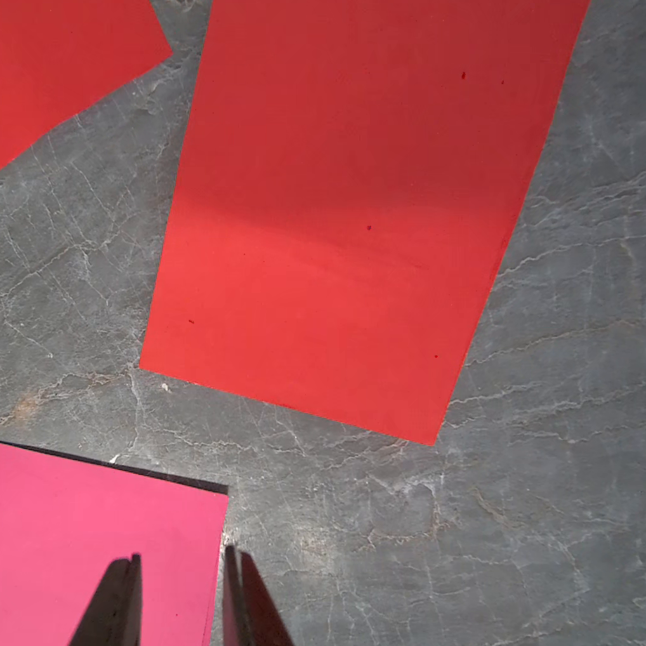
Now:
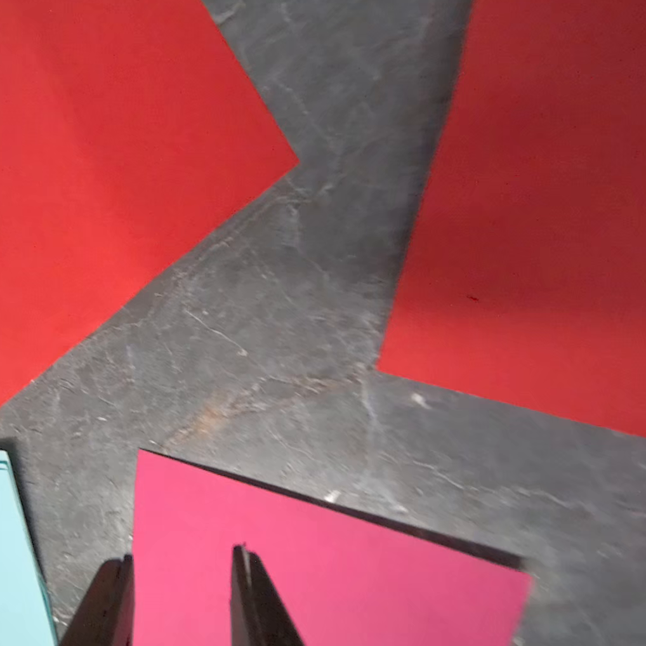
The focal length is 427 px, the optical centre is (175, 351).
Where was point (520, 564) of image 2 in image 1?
[226, 490]
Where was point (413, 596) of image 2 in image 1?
[166, 523]
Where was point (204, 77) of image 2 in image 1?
[20, 151]
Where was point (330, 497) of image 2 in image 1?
[112, 460]
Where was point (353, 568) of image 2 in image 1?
[129, 509]
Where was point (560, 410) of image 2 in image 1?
[239, 391]
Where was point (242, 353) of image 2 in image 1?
[50, 355]
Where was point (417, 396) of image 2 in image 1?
[164, 385]
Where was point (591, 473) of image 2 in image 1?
[255, 428]
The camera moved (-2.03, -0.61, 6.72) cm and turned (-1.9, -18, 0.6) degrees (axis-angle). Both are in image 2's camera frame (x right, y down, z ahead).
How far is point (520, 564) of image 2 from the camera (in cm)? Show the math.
In image 1: (226, 490)
Lens distortion: small, but non-square pixels can throw off triangulation
Estimated depth ≈ 14.5 cm
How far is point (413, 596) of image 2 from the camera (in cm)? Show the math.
In image 1: (166, 523)
Lens distortion: small, but non-square pixels can throw off triangulation
Estimated depth ≈ 15.9 cm
